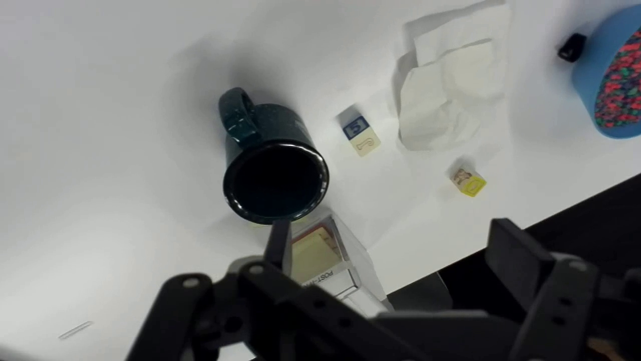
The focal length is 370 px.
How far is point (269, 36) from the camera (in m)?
0.367
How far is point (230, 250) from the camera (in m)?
0.523
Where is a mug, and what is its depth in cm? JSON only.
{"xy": [277, 174], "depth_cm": 42.2}
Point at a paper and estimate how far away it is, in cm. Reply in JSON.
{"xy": [454, 84], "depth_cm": 44.5}
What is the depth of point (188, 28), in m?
0.346
